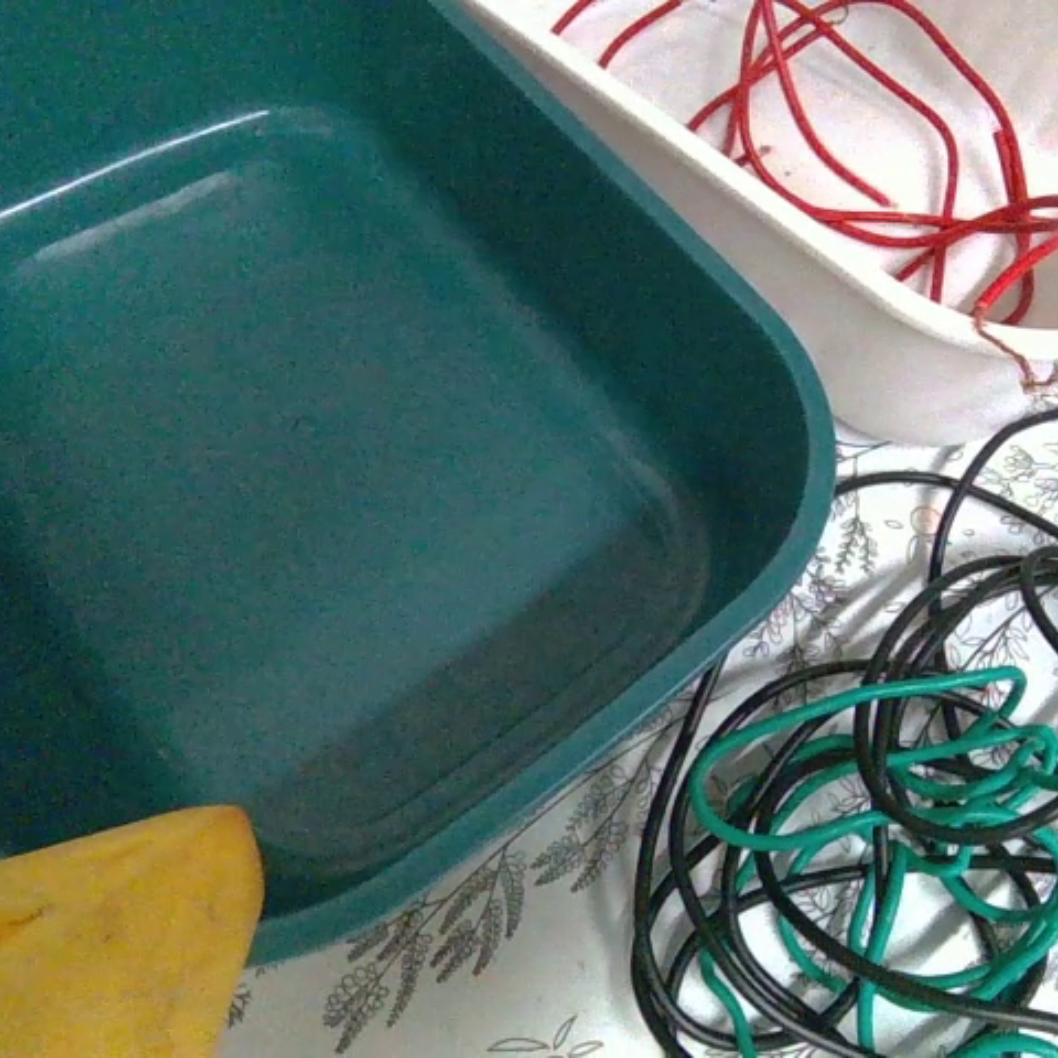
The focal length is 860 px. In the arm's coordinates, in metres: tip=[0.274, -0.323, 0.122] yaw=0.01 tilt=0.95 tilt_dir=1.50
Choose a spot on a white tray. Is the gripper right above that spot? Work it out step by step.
White tray: pixel (882, 364)
Going straight down, the gripper lands at: (613, 917)
Offset right in the image ~ 0.059 m
Offset up in the image ~ 0.113 m
Image right, in the arm's axes = (cos(yaw), sin(yaw)) = (cos(0.01), sin(0.01)) = (1.000, 0.010)
Image up, in the arm's axes = (-sin(yaw), cos(yaw)) = (-0.010, 1.000)
Move = offset right * image right + offset up * image up = 0.059 * (1.000, 0.010) + 0.113 * (-0.010, 1.000) = (0.058, 0.114) m
Target = tip + move = (0.274, -0.323) + (0.058, 0.114) = (0.332, -0.209) m
Distance to move = sqrt(0.058**2 + 0.114**2) = 0.128 m
Lined up (within 0.02 m)? 0.128 >= 0.02, so no
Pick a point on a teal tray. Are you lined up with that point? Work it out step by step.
Teal tray: pixel (684, 263)
Going straight down, the gripper lands at: (613, 917)
Offset right in the image ~ 0.010 m
Offset up in the image ~ 0.122 m
Image right, in the arm's axes = (cos(yaw), sin(yaw)) = (cos(0.01), sin(0.01)) = (1.000, 0.010)
Image up, in the arm's axes = (-sin(yaw), cos(yaw)) = (-0.010, 1.000)
Move = offset right * image right + offset up * image up = 0.010 * (1.000, 0.010) + 0.122 * (-0.010, 1.000) = (0.009, 0.122) m
Target = tip + move = (0.274, -0.323) + (0.009, 0.122) = (0.283, -0.201) m
Distance to move = sqrt(0.009**2 + 0.122**2) = 0.122 m
Lined up (within 0.02 m)? 0.122 >= 0.02, so no
